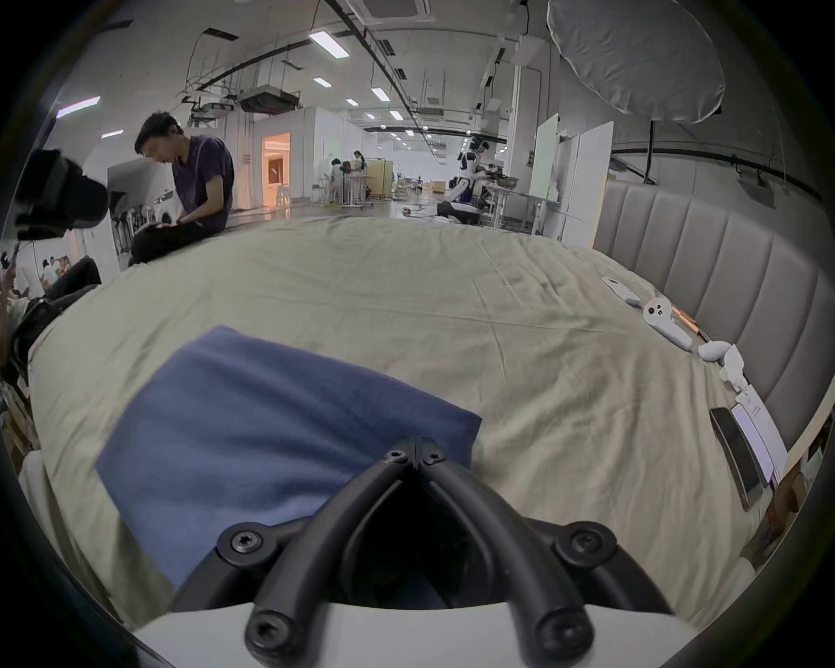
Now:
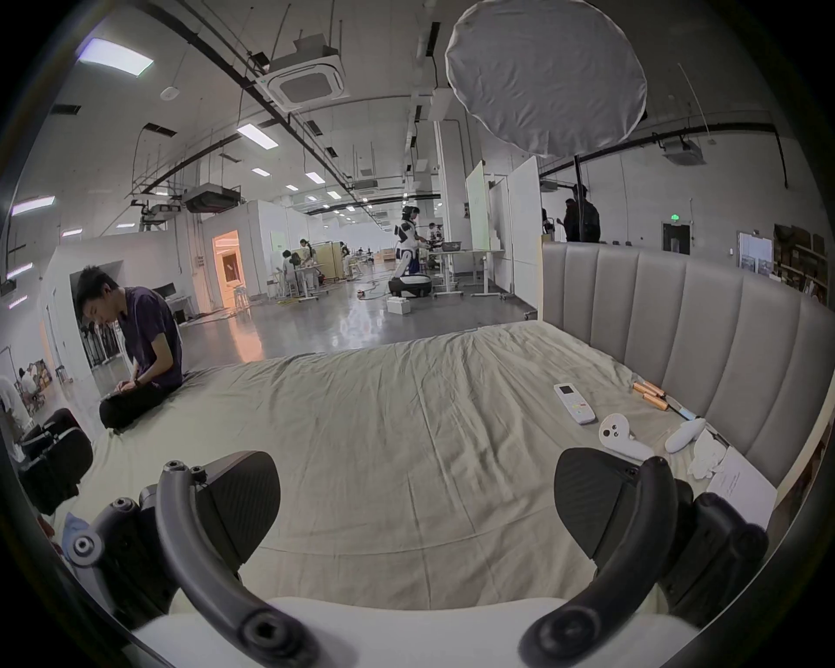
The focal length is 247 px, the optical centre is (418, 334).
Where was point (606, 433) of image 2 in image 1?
[650, 311]
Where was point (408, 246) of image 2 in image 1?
[467, 175]
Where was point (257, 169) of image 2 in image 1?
[319, 79]
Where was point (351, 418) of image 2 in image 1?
[412, 244]
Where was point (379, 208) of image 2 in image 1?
[439, 139]
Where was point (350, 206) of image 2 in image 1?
[409, 130]
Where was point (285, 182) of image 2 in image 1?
[347, 95]
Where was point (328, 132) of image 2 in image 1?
[402, 54]
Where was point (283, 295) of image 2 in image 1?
[326, 200]
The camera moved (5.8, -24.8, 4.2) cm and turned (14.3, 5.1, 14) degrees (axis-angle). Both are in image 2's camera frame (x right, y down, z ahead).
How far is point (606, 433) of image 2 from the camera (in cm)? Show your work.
Match in image 1: (650, 311)
Lens distortion: too large to triangulate
Depth by eye ≈ 35.4 cm
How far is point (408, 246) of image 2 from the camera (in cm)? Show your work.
Match in image 1: (467, 175)
Lens distortion: too large to triangulate
Depth by eye ≈ 375.8 cm
